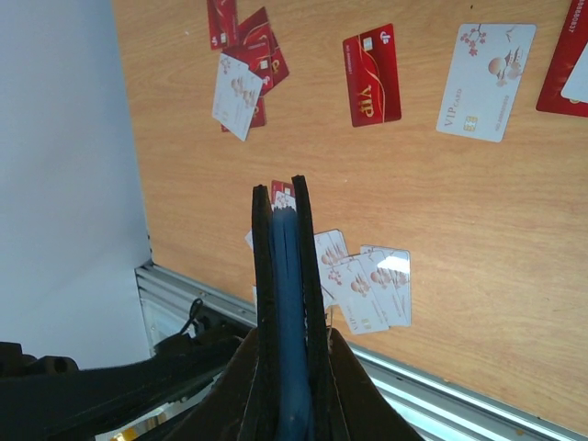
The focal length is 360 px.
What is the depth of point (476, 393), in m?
0.355
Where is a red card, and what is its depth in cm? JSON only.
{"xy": [368, 52], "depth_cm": 34.1}
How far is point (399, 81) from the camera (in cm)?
32.9
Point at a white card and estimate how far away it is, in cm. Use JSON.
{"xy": [491, 52], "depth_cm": 27.8}
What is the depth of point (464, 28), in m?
0.285
